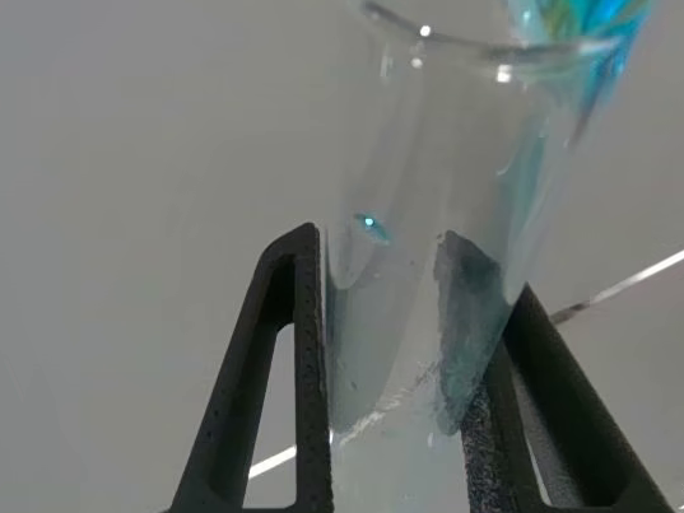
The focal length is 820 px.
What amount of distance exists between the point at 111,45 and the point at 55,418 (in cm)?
18.5

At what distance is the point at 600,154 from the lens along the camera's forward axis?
387mm

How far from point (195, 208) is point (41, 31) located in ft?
0.39

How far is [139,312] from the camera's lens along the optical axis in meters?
0.40

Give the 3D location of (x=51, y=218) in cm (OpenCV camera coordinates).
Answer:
(-14.3, -1.9, 40.0)

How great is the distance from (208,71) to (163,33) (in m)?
0.03

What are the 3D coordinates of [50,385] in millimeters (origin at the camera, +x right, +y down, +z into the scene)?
(-143, 63, 396)

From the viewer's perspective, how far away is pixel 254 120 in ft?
1.31

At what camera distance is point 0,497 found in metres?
0.39

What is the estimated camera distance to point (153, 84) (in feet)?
1.32

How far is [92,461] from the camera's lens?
39.3 centimetres

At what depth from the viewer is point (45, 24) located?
405mm

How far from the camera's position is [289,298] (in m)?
0.12

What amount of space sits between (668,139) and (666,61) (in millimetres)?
36

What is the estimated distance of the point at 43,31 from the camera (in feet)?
1.33

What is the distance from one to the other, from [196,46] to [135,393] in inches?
6.76

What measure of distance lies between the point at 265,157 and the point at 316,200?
0.03 meters

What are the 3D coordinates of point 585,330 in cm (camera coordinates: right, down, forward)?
(11.2, 3.4, 38.2)
